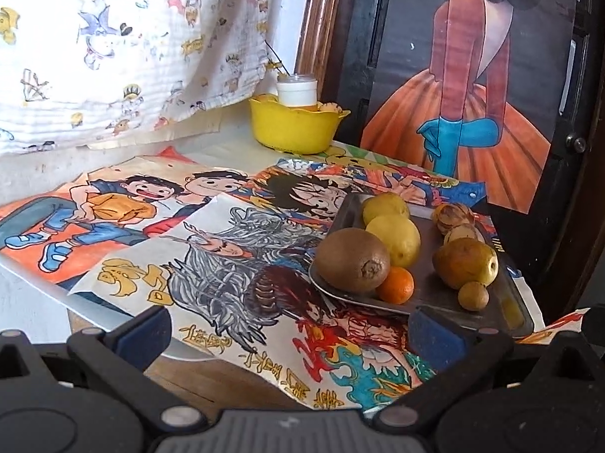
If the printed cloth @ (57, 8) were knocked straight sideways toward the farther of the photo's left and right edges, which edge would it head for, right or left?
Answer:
right
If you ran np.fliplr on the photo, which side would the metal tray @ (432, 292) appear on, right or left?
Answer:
left
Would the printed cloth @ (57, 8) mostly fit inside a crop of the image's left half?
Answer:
yes
